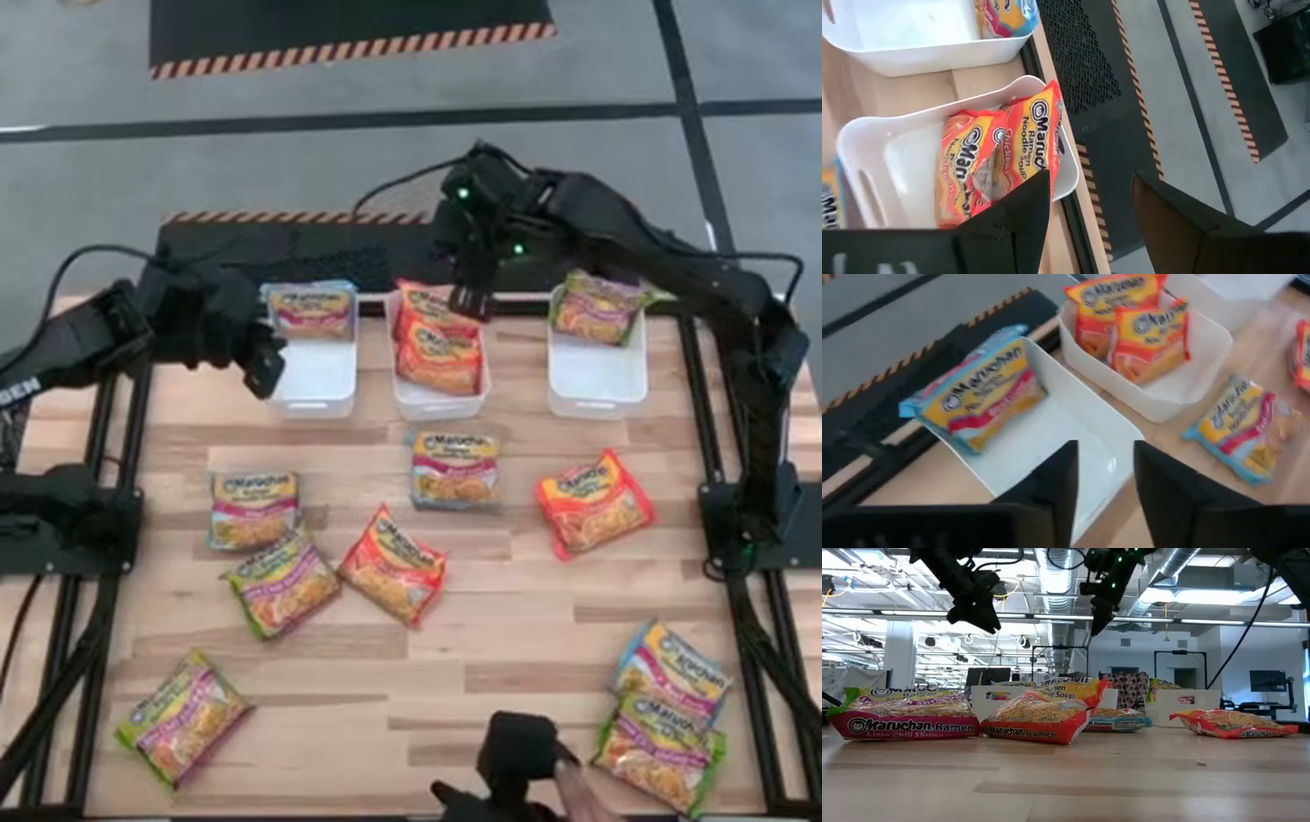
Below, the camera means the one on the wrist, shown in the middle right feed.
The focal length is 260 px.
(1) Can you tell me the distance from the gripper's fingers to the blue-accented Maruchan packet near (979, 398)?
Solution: approx. 18.8 cm
